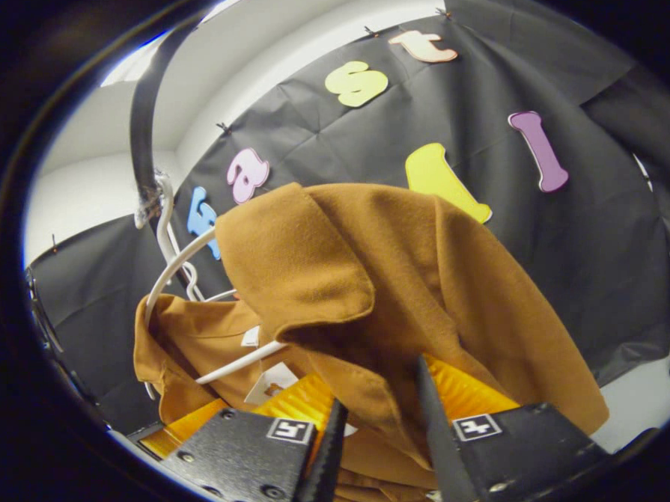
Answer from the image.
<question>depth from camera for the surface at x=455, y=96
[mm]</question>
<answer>About 530 mm</answer>
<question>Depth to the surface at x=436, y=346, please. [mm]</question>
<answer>About 114 mm</answer>
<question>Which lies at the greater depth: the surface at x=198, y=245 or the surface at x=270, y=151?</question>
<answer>The surface at x=270, y=151</answer>
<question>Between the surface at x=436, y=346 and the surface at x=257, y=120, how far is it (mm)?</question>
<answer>About 1013 mm</answer>
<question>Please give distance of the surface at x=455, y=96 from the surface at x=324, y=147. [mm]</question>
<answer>About 461 mm</answer>
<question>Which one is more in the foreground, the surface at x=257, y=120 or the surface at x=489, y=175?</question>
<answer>The surface at x=489, y=175</answer>
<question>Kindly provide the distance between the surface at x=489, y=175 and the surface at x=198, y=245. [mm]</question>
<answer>About 678 mm</answer>
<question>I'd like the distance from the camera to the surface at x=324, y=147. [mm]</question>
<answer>About 690 mm</answer>
